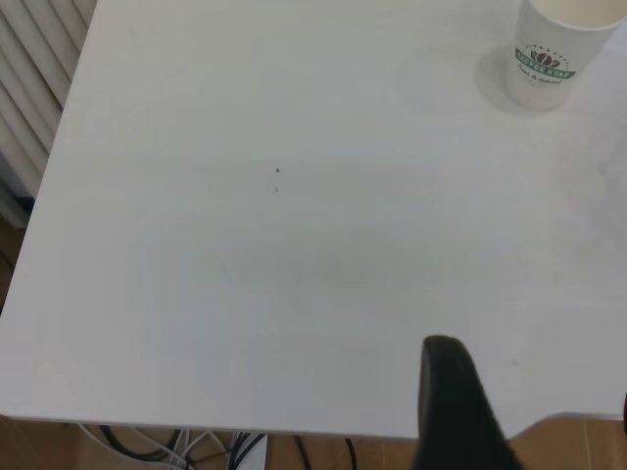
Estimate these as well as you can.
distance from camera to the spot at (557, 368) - 0.48 m.
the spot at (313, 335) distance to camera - 0.50 m.
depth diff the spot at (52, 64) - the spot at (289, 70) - 0.22 m.
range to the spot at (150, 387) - 0.48 m.
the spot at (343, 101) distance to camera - 0.60 m.
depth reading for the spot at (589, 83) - 0.60 m.
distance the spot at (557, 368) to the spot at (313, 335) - 0.20 m.
